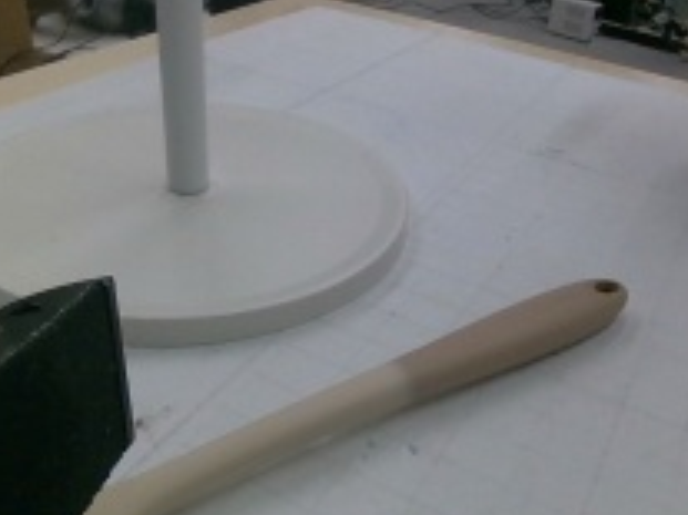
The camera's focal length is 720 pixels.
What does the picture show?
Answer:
A light-coloured utensil handle with a hole in its end lies on a white tabletop near a round white base with an upright pole, with a dark object at the lower left.
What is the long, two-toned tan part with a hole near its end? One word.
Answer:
Handle
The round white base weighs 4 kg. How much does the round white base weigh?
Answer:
It weighs 4 kg.
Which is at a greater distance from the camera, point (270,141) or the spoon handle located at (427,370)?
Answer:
point (270,141)
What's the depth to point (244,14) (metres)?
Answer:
approximately 0.725 metres
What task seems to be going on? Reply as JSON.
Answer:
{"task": "possibly picking up or placing a long-handled utensil on a table", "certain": false}
